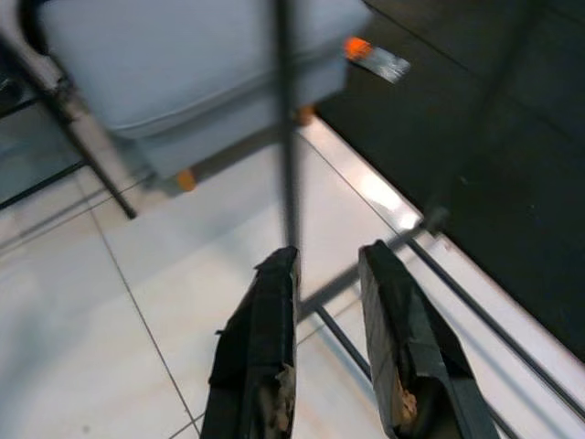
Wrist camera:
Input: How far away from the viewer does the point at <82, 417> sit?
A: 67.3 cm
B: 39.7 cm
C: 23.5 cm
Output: A
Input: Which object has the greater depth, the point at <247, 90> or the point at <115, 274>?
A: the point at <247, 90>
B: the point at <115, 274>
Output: B
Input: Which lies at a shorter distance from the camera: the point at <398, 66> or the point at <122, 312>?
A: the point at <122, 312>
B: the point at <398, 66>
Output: A
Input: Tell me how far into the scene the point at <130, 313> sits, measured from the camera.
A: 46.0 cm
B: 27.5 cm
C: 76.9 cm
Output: C
